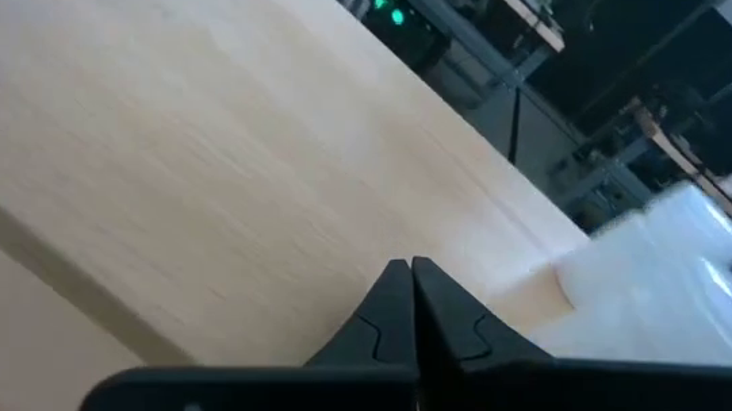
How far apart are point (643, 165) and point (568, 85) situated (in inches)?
27.13

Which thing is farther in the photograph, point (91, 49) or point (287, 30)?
point (287, 30)

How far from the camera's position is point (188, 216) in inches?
4.03

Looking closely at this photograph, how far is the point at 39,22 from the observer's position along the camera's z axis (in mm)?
110

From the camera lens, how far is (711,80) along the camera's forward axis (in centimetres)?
252.4

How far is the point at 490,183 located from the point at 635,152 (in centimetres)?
284.3

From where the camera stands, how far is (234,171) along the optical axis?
0.397 feet

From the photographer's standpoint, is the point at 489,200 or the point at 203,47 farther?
the point at 489,200

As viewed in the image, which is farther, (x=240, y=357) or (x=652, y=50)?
(x=652, y=50)

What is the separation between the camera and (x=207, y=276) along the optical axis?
97 mm

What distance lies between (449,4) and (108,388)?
2516mm

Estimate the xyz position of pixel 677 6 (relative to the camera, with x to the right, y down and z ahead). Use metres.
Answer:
(1.777, -1.141, 2.486)

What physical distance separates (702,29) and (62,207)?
3.262 meters

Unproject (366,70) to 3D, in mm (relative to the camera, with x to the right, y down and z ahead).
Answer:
(0, -66, 216)

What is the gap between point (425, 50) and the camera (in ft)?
8.016

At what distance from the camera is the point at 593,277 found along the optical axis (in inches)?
7.28

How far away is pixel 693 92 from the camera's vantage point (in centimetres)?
257.3

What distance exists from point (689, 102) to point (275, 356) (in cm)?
320.3

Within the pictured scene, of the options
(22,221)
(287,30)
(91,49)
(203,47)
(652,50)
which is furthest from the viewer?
(652,50)

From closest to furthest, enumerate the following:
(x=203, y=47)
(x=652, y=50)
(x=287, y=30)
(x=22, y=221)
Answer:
(x=22, y=221) < (x=203, y=47) < (x=287, y=30) < (x=652, y=50)

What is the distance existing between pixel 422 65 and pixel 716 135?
5.727ft

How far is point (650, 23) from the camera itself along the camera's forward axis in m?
2.562

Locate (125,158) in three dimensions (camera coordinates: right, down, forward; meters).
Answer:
(-0.056, -0.011, 0.101)
